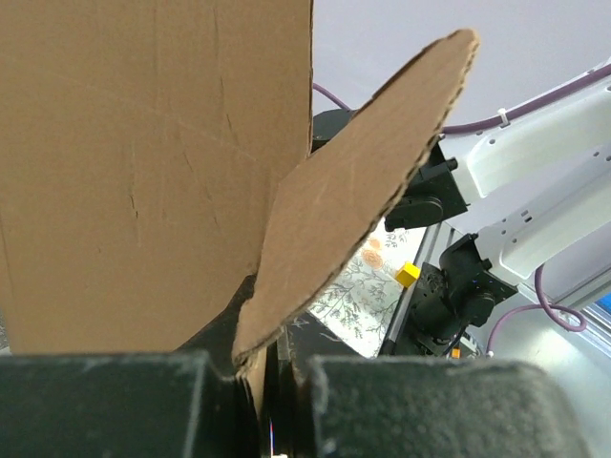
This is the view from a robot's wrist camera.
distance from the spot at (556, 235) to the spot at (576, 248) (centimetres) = 40.0
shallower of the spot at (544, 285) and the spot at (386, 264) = spot at (386, 264)
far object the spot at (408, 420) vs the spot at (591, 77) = spot at (591, 77)
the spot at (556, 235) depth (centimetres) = 45.0
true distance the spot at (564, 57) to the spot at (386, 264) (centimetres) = 41.8
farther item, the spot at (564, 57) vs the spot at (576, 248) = spot at (576, 248)
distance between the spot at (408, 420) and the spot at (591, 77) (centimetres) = 43.7
